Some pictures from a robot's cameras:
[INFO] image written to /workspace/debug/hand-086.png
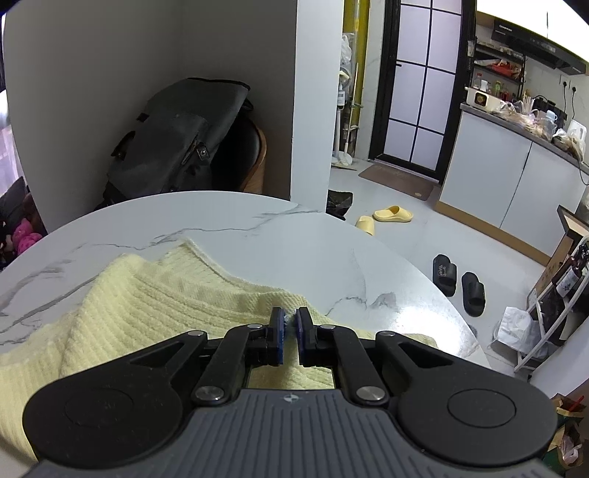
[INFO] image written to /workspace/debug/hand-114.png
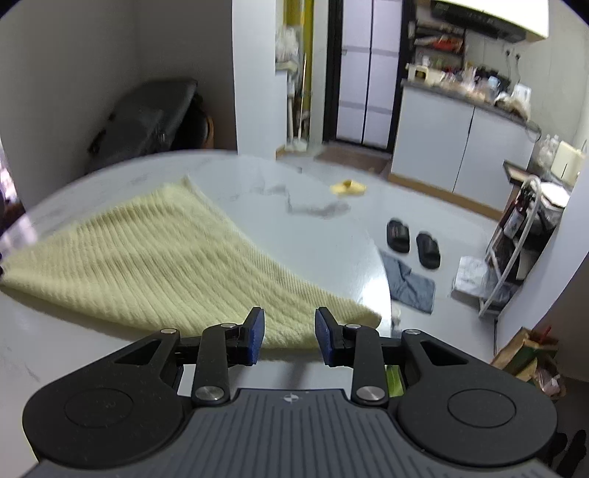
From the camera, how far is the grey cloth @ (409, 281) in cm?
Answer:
119.2
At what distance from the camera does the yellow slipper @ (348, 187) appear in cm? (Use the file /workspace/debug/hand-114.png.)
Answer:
176.1
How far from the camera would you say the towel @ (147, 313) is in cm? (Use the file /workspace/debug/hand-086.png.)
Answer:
18.0
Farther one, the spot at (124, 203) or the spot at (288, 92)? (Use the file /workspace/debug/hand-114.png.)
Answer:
spot at (288, 92)
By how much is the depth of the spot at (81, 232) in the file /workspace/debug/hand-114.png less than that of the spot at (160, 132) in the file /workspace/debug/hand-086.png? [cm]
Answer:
33.5
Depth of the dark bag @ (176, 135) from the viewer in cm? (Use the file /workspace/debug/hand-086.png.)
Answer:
58.5
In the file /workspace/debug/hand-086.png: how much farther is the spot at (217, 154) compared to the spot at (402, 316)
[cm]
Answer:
44.3
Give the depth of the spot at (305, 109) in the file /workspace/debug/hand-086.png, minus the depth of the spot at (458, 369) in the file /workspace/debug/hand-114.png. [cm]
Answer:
62.0
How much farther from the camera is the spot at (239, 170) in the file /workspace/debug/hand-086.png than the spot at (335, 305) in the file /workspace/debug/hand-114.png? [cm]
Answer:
41.8
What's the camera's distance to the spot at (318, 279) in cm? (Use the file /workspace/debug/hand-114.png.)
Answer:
22.4
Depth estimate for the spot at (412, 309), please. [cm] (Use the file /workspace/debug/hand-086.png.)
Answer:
21.6
